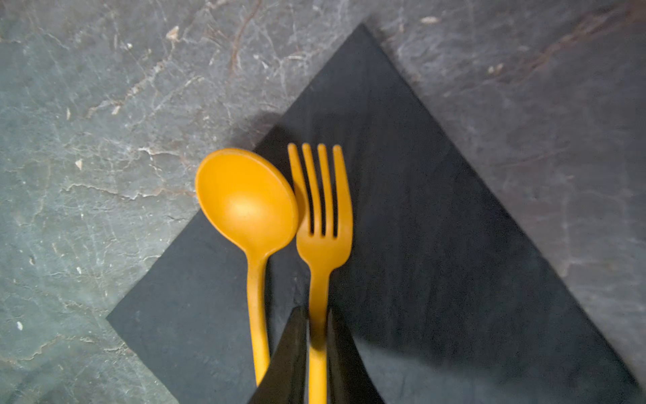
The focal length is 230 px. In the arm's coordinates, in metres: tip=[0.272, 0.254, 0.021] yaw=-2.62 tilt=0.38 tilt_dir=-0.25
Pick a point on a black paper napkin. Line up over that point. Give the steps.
Black paper napkin: pixel (436, 245)
Where the gripper would land: (314, 322)
Offset right in the image ≈ 0.045 m
Offset up in the image ≈ 0.035 m
Image right, in the arm's axes = (cos(yaw), sin(yaw)) = (cos(-2.62), sin(-2.62)) = (-0.867, -0.498)
Image up, in the arm's axes = (-sin(yaw), cos(yaw)) = (0.498, -0.867)
Move = offset right · image right + offset up · image up = 0.045 · (-0.867, -0.498) + 0.035 · (0.498, -0.867) = (-0.022, -0.053) m
Target = tip + move = (0.272, 0.254) + (-0.022, -0.053) = (0.250, 0.201) m
Distance to move = √((-0.022)² + (-0.053)²) = 0.057 m
Already lined up (within 0.02 m)? 0.057 ≥ 0.02, so no
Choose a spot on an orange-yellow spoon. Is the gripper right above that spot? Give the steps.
Orange-yellow spoon: pixel (246, 206)
Where the gripper would land: (314, 322)
Offset right in the image ≈ -0.026 m
Offset up in the image ≈ 0.046 m
Image right, in the arm's axes = (cos(yaw), sin(yaw)) = (cos(-2.62), sin(-2.62)) = (-0.867, -0.498)
Image up, in the arm's axes = (-sin(yaw), cos(yaw)) = (0.498, -0.867)
Move = offset right · image right + offset up · image up = -0.026 · (-0.867, -0.498) + 0.046 · (0.498, -0.867) = (0.045, -0.027) m
Target = tip + move = (0.272, 0.254) + (0.045, -0.027) = (0.317, 0.227) m
Distance to move = √(0.045² + (-0.027)²) = 0.052 m
Lined up (within 0.02 m)? 0.052 ≥ 0.02, so no
